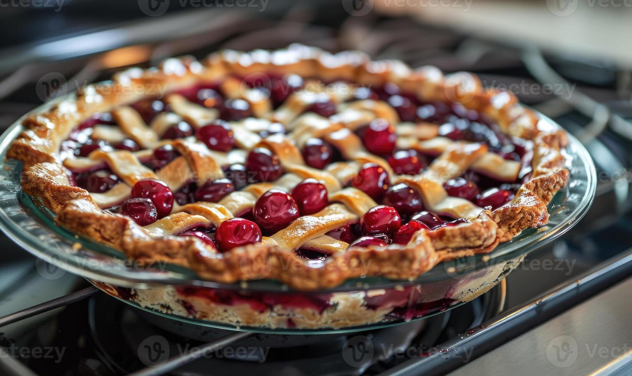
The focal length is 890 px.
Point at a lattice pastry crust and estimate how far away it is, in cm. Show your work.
Position in the image: (295, 170)
Endpoints: (7, 155), (568, 173)
Span in pixels = √((568 − 7)² + (173 − 155)²) = 561 px
Actual span ≈ 26.1 cm
Distance from the camera = focal length × actual span ÷ span in pixels = 890 × 26.1 ÷ 561 = 41.4 cm
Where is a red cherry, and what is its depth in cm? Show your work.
Position in the image: (275, 210)
Endpoints: (255, 218), (296, 203)
Span in pixels = √((296 − 255)² + (218 − 203)²) = 44 px
Actual span ≈ 1.9 cm
Distance from the camera = focal length × actual span ÷ span in pixels = 890 × 1.9 ÷ 44 = 38.4 cm
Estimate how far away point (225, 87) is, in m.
0.51
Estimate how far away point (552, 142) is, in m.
0.43
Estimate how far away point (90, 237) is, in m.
0.34
